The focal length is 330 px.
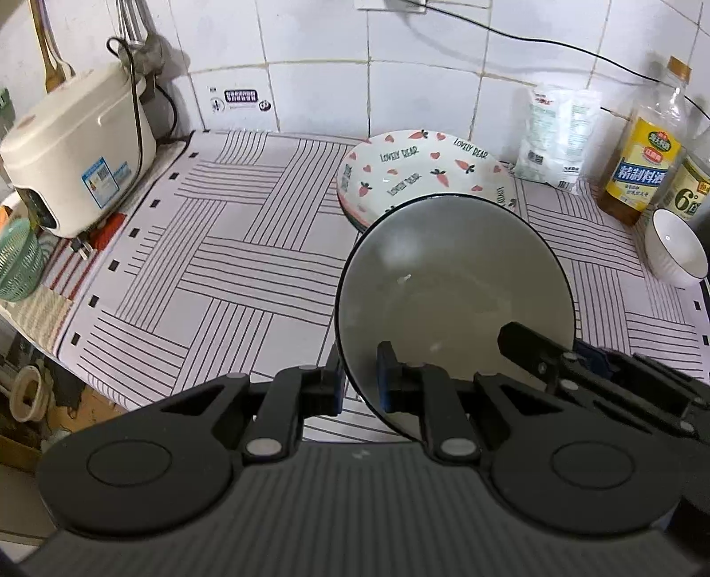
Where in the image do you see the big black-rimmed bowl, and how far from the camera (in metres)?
(453,289), 0.180 metres

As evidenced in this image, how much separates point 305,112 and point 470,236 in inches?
14.56

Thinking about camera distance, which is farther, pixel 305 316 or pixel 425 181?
pixel 425 181

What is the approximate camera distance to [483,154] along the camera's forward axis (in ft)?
1.216

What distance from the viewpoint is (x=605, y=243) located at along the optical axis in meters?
0.367

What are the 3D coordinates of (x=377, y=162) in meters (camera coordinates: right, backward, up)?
(0.022, -0.392, 0.154)

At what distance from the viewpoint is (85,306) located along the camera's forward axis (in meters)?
0.320

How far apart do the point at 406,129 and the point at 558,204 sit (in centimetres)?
23.7

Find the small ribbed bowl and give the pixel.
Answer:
(677, 253)

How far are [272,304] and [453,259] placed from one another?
0.666 feet

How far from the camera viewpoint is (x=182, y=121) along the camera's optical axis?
0.459 metres

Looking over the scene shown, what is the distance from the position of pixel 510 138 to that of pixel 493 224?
317mm

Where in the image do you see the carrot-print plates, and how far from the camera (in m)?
(422, 169), 0.394 m

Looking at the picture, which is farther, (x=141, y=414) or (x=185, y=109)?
(x=185, y=109)

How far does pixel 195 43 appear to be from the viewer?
0.340 meters

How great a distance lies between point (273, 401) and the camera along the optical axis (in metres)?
0.081

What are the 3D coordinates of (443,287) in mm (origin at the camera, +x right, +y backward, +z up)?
(46, -180, 0)

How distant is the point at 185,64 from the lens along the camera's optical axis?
14.50 inches

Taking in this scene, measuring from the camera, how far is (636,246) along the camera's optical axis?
1.177 feet

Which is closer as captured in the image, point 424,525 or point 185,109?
point 424,525
